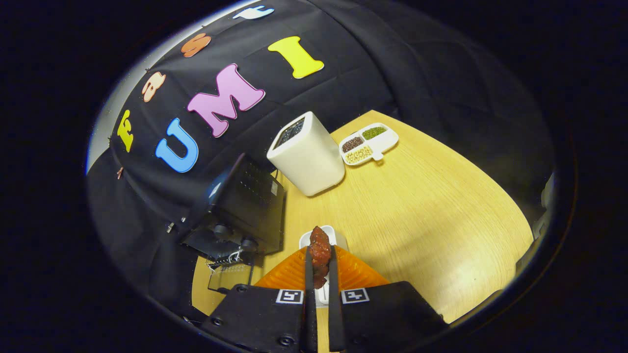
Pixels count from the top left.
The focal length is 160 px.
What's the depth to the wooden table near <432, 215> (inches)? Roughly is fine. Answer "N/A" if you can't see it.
8 in.

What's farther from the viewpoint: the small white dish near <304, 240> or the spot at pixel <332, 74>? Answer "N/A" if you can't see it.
The spot at pixel <332, 74>.

